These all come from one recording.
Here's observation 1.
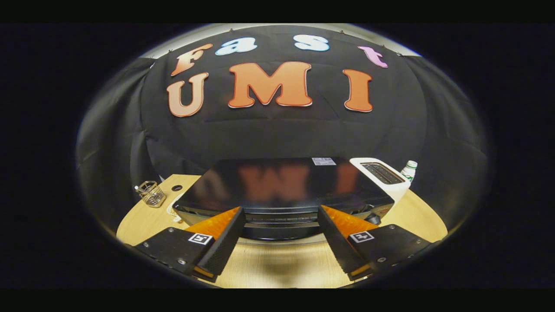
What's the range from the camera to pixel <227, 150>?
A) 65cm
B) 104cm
A
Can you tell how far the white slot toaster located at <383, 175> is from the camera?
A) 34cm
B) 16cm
A
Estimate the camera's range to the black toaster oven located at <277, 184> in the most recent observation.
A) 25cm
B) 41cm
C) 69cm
A
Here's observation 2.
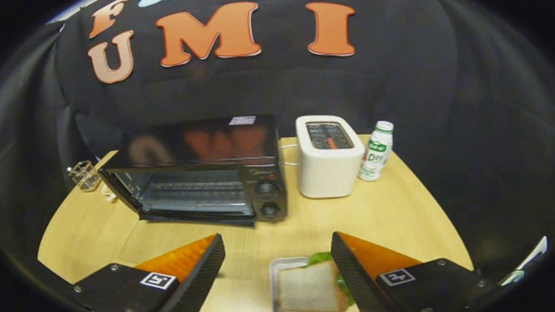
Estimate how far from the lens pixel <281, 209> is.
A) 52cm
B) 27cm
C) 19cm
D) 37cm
D
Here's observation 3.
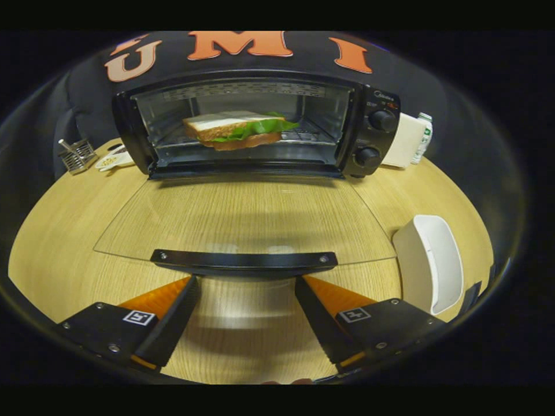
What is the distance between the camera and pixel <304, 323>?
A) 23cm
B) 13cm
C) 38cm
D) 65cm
B
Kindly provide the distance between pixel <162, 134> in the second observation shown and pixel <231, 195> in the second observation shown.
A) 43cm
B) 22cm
B
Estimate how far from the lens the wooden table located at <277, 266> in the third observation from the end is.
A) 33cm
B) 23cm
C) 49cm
B
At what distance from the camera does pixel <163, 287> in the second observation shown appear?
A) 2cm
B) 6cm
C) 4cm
B
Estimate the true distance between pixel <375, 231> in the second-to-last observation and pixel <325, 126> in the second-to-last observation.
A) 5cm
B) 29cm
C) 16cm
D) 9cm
B
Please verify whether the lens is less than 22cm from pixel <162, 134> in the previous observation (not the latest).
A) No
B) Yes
A
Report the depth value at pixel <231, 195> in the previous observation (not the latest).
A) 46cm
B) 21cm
A
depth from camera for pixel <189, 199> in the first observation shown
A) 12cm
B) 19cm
B
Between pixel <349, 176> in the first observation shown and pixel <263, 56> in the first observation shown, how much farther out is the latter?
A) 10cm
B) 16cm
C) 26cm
B
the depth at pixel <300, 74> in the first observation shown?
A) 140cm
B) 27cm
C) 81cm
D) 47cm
D
